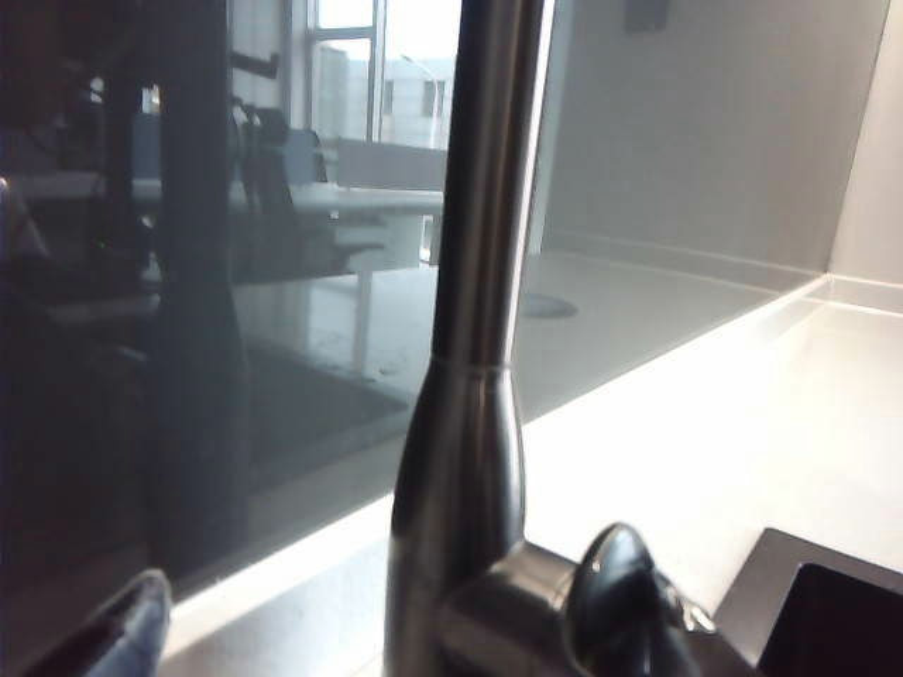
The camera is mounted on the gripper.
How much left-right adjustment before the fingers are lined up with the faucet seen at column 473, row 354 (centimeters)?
right: 1.1 cm
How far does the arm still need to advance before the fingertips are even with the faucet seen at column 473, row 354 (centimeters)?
8.7 cm
